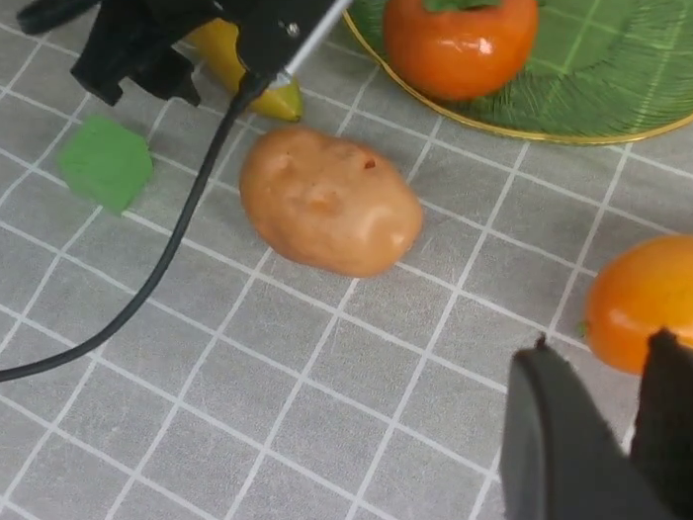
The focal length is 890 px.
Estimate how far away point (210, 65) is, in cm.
52.7
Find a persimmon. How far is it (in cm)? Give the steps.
Position in the image: (462, 8)
Endpoints: (383, 25), (537, 25)
Size in the image = 537 - 383 = 154 px
Real size: about 8.1 cm
Depth = focal length * real size / size in the image = 890 * 8.1 / 154 = 46.8 cm
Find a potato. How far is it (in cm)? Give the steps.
Position in the image: (330, 204)
Endpoints: (241, 175), (419, 232)
Size in the image = sqrt((419 - 241)^2 + (232 - 175)^2) = 187 px
Real size: about 9.2 cm
Depth = focal length * real size / size in the image = 890 * 9.2 / 187 = 43.8 cm
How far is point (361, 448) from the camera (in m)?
0.423
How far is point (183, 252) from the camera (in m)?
0.482
